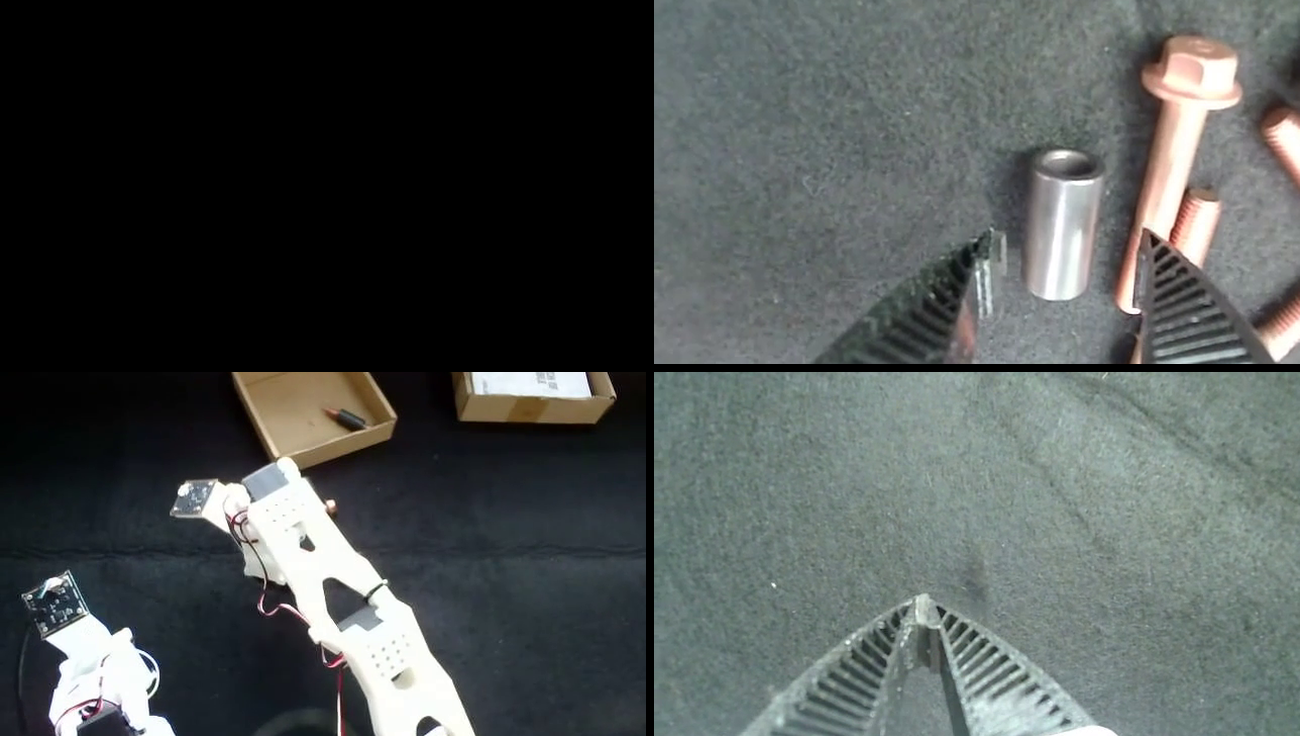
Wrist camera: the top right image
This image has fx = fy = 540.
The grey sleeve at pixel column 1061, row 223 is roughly 1.8 centimeters across.
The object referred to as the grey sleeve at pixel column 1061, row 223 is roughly 4.0 centimeters long.
